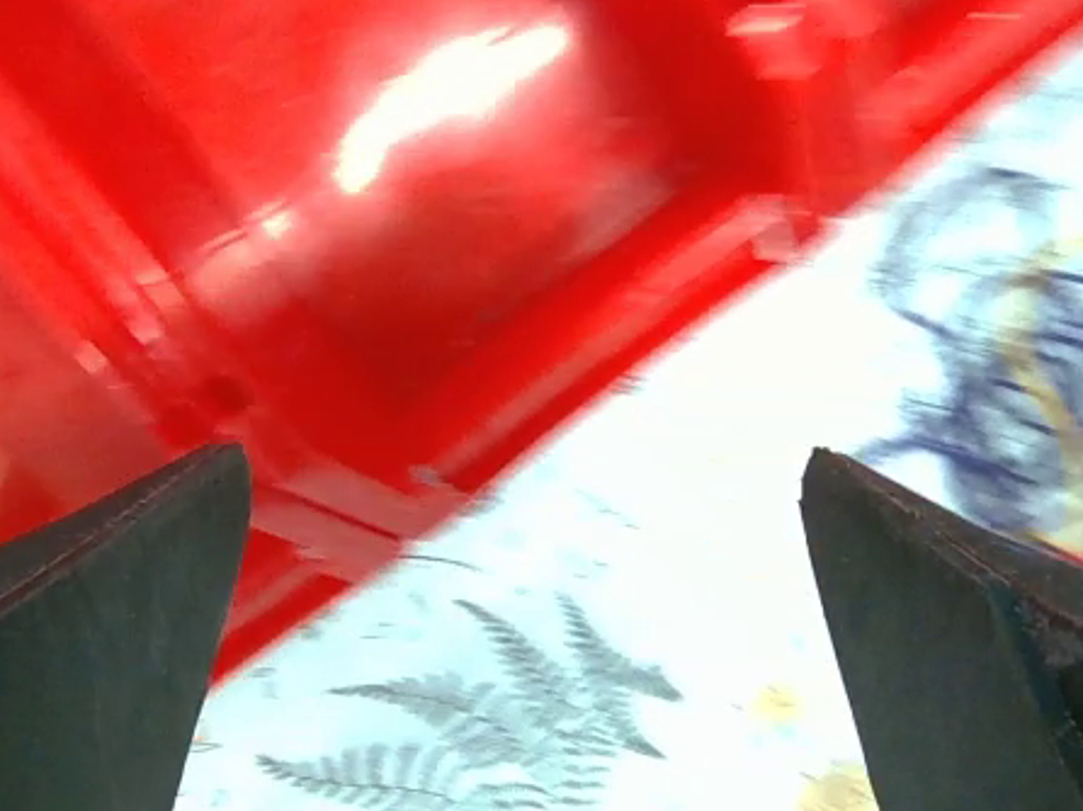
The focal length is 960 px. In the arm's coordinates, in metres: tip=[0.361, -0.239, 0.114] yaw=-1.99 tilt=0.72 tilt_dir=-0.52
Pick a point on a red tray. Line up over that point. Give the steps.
Red tray: pixel (319, 115)
Spot straight below the gripper: (506, 401)
Gap right in the image ≈ -0.043 m
Gap up in the image ≈ 0.061 m
Image right, in the arm's axes = (cos(yaw), sin(yaw)) = (cos(-1.99), sin(-1.99)) = (-0.407, -0.913)
Image up, in the arm's axes = (-sin(yaw), cos(yaw)) = (0.913, -0.407)
Move = gap right * image right + gap up * image up = -0.043 * (-0.407, -0.913) + 0.061 * (0.913, -0.407) = (0.073, 0.014) m
Goal = tip + move = (0.361, -0.239) + (0.073, 0.014) = (0.434, -0.225) m
Length of the move = sqrt(0.073^2 + 0.014^2) = 0.074 m
Lined up before the move (within 0.02 m)? 0.074 >= 0.02, so no
